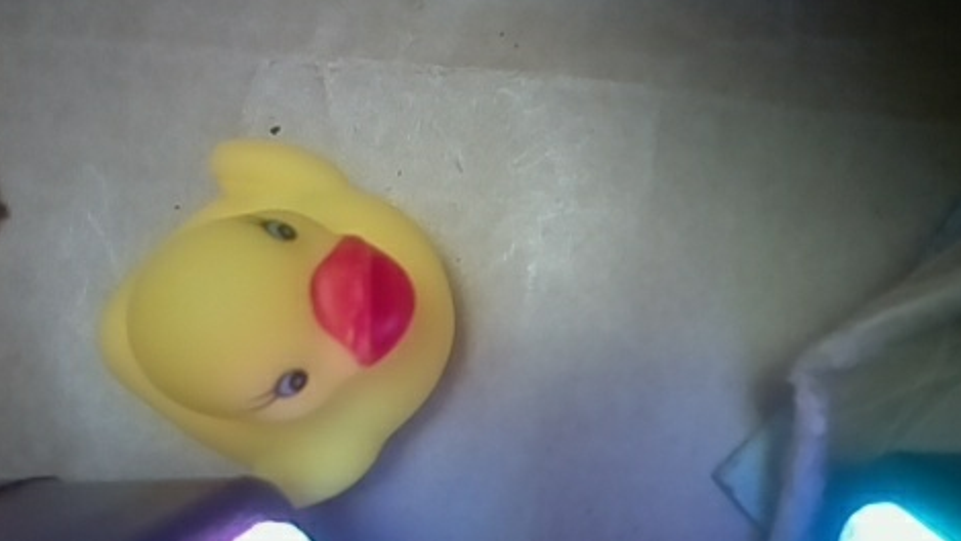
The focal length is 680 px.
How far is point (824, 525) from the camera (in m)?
0.07
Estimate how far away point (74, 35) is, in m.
0.08
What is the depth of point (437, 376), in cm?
7.2
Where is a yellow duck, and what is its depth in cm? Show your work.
Position in the image: (283, 328)
Endpoints: (203, 442), (375, 196)
Size in the image = √((375 - 203)² + (442 - 196)²) = 300 px
Actual size ≈ 3.1 cm
Distance = focal length × actual size / size in the image = 680 × 3.1 / 300 = 7.0 cm
